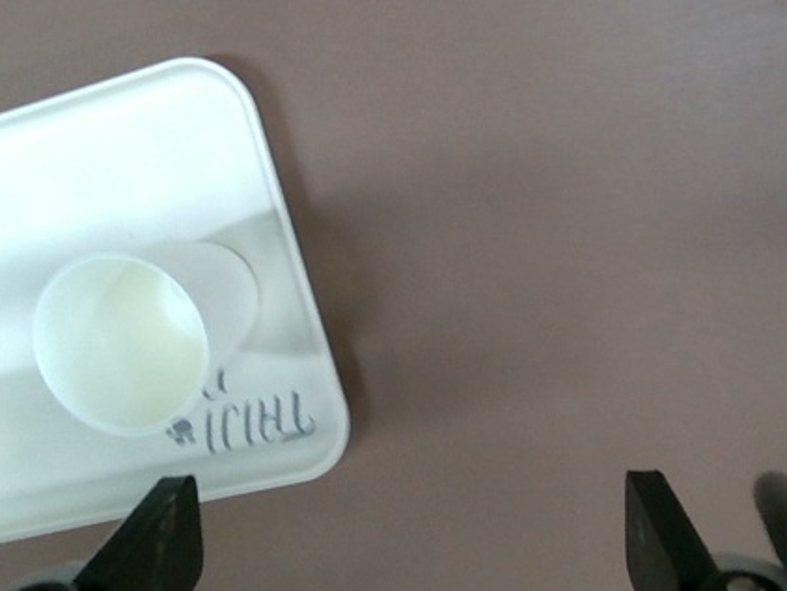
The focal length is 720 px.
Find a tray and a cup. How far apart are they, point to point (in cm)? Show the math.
Tray: pixel (146, 157), depth ≈ 36.0 cm
Cup: pixel (129, 329), depth ≈ 33.2 cm
Difference in the image plane ≈ 8.2 cm
Depth difference = 36.0 - 33.2 = 2.8 cm
Distance = √(difference in the image plane² + depth difference²) = √(8.2² + 2.8²) = 8.7 cm
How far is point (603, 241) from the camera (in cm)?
34.6
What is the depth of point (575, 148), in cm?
34.1
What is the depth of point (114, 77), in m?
0.361
